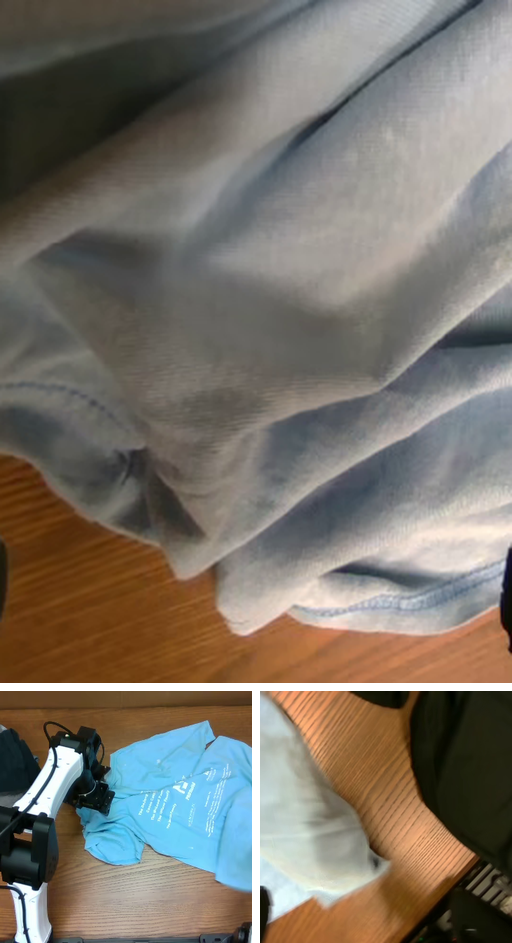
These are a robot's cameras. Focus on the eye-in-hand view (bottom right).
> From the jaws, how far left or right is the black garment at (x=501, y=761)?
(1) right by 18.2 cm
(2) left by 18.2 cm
(1) right by 18.2 cm
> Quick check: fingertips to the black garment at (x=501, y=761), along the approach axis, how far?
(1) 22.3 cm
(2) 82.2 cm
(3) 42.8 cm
(1) 22.3 cm
